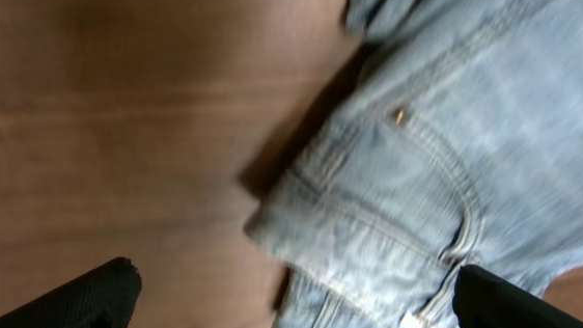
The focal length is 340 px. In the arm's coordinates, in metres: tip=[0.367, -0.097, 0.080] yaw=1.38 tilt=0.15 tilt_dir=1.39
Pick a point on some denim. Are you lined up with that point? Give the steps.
Denim: pixel (460, 170)
Spot straight below the gripper: (269, 148)
Offset right in the image ≈ 0.107 m
Offset up in the image ≈ -0.017 m
Image right, in the arm's axes = (cos(yaw), sin(yaw)) = (cos(1.38), sin(1.38)) = (0.190, 0.982)
Image up, in the arm's axes = (-sin(yaw), cos(yaw)) = (-0.982, 0.190)
Move = offset right × image right + offset up × image up = 0.107 × (0.190, 0.982) + (-0.017) × (-0.982, 0.190) = (0.037, 0.102) m
New position = tip + move = (0.367, -0.097) + (0.037, 0.102) = (0.404, 0.005) m
Distance to move = √(0.037² + 0.102²) = 0.109 m
Lined up (within 0.02 m)? 0.109 ≥ 0.02, so no
